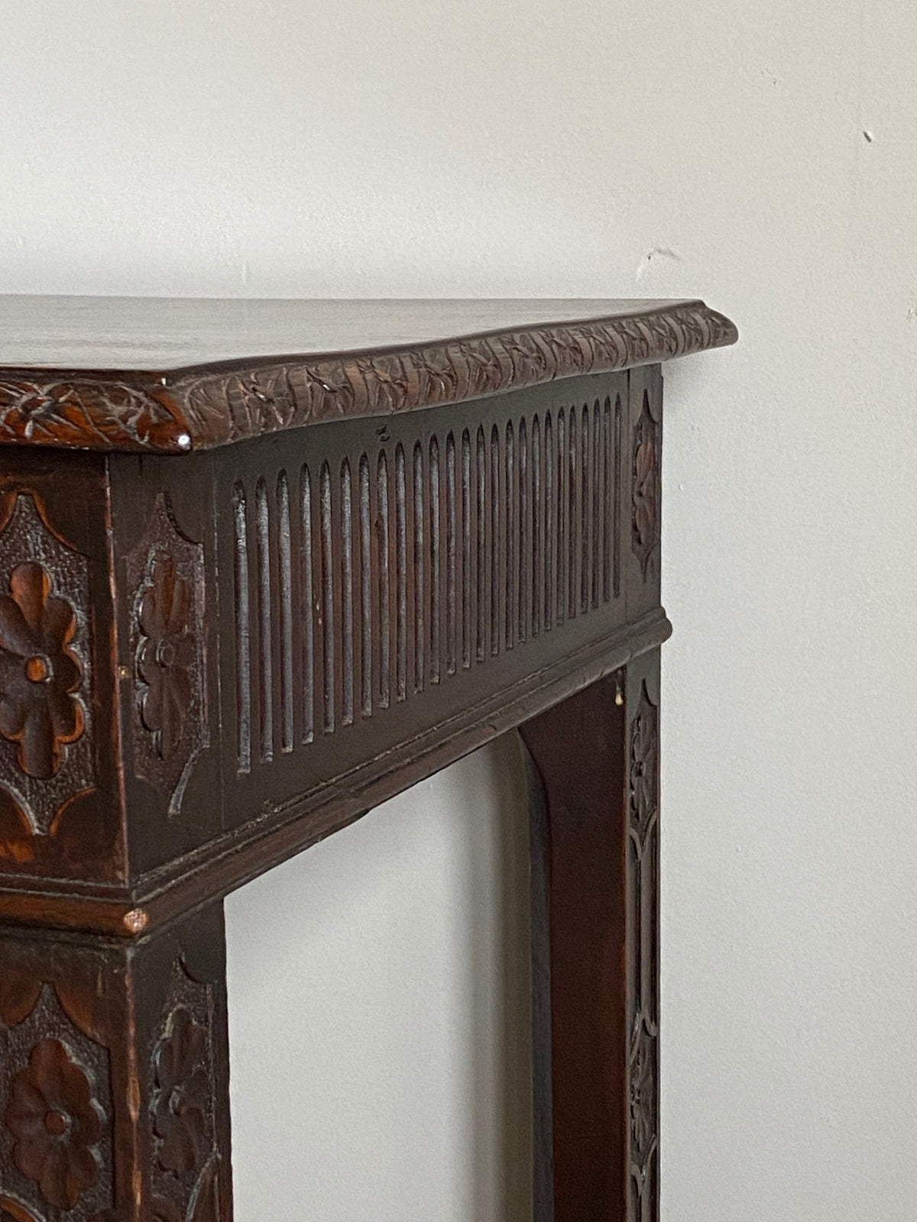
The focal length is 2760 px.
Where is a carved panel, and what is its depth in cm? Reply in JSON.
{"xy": [413, 566], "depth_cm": 139.3}
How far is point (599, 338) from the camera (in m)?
1.532
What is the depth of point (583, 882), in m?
1.849
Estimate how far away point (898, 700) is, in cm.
184.9
